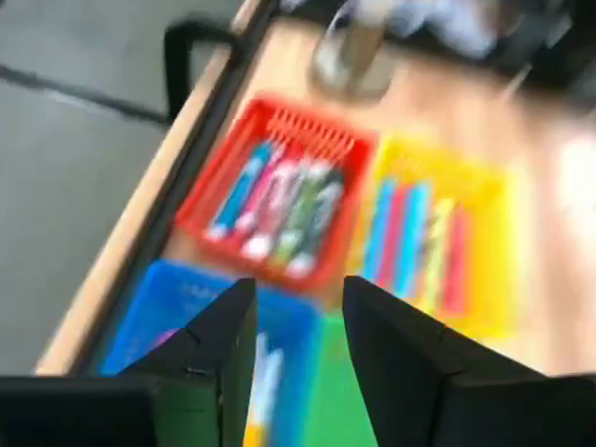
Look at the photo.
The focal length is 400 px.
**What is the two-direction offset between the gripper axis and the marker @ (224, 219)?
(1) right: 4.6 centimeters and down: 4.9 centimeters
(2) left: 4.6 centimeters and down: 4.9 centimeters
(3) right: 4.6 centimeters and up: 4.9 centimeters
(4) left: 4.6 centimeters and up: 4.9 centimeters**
(2) left: 4.6 centimeters and down: 4.9 centimeters

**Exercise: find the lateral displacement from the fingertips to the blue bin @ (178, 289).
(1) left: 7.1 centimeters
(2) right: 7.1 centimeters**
(1) left: 7.1 centimeters

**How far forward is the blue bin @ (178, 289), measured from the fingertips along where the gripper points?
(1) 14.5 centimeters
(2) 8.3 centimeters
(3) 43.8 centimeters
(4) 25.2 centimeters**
(1) 14.5 centimeters

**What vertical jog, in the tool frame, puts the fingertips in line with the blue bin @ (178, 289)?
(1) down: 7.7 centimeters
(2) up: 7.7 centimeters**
(1) down: 7.7 centimeters

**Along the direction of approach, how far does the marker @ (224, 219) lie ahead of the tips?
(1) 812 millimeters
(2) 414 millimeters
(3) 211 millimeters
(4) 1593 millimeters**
(3) 211 millimeters

